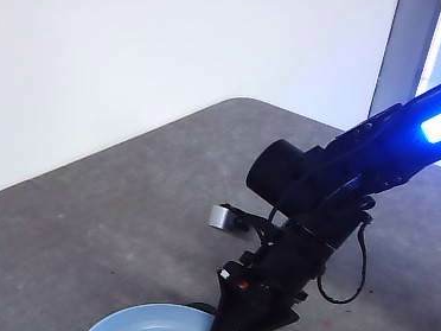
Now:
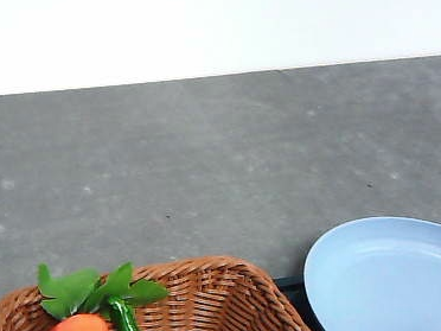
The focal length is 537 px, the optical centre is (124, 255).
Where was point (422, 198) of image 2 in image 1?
[151, 271]
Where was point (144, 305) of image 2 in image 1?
out of view
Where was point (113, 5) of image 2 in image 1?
out of view
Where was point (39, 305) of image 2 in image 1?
out of view
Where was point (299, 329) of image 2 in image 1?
out of view
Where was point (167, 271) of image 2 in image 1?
out of view
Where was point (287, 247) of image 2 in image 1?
out of view
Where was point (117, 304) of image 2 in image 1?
out of view
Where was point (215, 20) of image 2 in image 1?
out of view
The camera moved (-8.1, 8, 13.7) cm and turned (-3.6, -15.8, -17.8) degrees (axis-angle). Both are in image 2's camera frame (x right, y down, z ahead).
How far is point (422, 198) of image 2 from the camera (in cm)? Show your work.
In image 1: (151, 271)
Lens distortion: small
Corrected for the turn = (151, 271) rotated by (3.6, 15.8, 17.8) degrees = (302, 269)
Shift in x = 302 - 422 = -120 px
Pixels from centre = 302 - 124 = 178 px
Depth = (focal length * move right - pixels from centre * move ahead) / shift = (537 * (-8.1) - 178 * 13.7) / (-120) = (-4349.7 - 2438.6) / (-120) = -6788.3 / (-120) = 56.6 cm
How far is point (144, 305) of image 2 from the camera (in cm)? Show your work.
In image 1: out of view, so can't triangulate
Depth by eye ~ 37.0 cm
